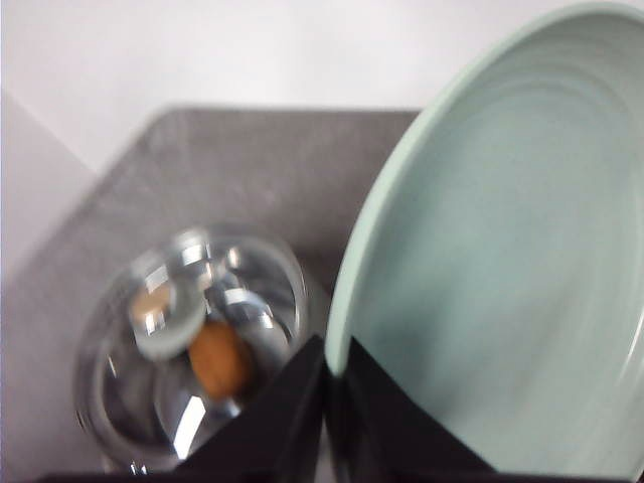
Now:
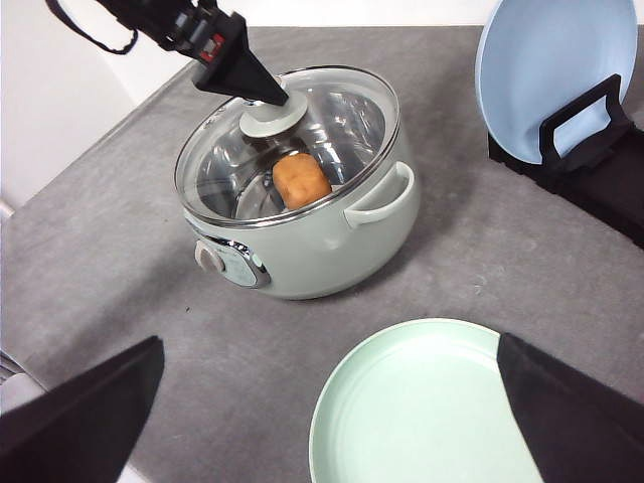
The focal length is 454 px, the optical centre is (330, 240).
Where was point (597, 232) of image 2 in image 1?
hidden
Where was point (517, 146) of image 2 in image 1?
hidden
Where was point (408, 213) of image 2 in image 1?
hidden
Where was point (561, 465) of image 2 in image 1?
on the gripper
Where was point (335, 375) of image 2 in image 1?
out of view
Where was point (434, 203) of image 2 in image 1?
hidden
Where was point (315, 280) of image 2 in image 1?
out of view
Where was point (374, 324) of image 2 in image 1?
out of view
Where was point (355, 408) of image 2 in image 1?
out of view
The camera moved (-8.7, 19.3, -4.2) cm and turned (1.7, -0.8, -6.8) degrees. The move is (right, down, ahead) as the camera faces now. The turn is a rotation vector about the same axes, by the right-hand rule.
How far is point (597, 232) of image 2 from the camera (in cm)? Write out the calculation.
Match in image 1: hidden, so can't triangulate
Depth by eye ≈ 44.7 cm
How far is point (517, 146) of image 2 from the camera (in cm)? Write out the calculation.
Match in image 1: hidden, so can't triangulate
Depth by eye ≈ 48.7 cm
